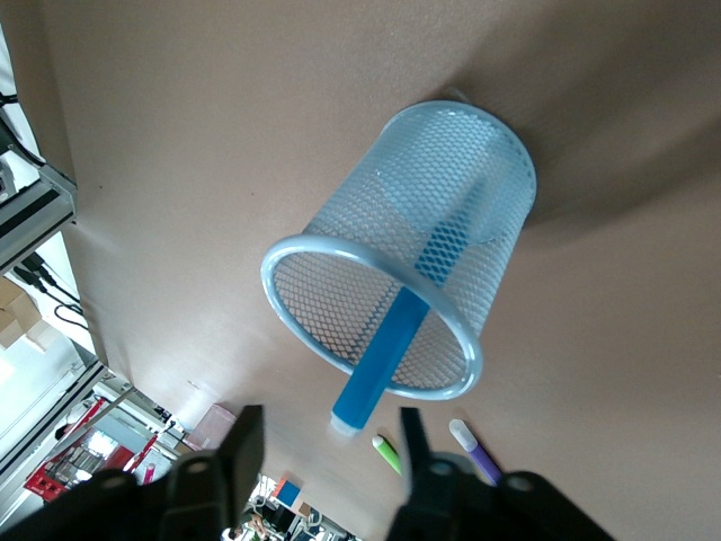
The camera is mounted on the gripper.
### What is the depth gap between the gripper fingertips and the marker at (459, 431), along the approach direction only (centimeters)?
24.0cm or so.

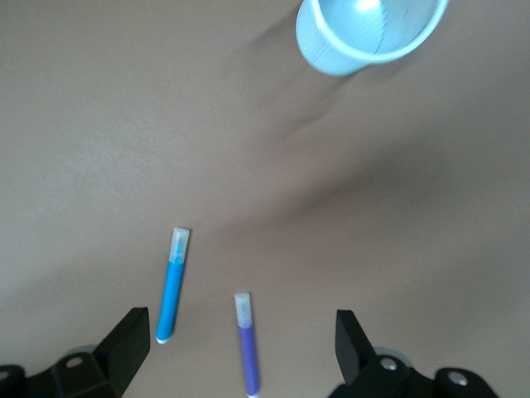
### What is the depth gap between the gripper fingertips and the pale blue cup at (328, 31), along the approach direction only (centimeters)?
5.8cm or so.

